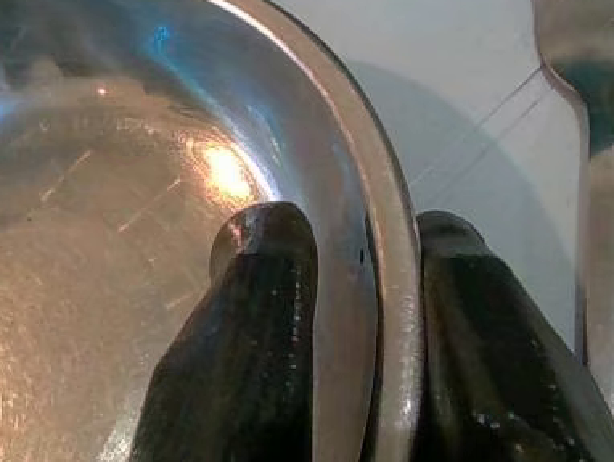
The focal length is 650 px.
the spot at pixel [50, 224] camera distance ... 0.14m
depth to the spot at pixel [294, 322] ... 0.07m
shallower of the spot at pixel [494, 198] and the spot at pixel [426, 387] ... The spot at pixel [426, 387]
